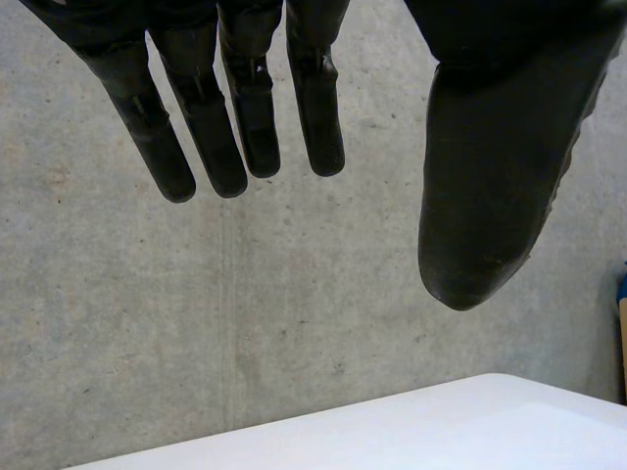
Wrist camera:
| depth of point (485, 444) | 59.7 cm |
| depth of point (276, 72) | 72.1 cm |
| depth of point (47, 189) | 54.1 cm |
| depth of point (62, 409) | 53.3 cm |
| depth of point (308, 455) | 55.2 cm |
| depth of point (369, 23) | 83.2 cm |
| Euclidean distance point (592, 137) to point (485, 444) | 104.6 cm |
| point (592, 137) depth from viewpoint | 118.0 cm |
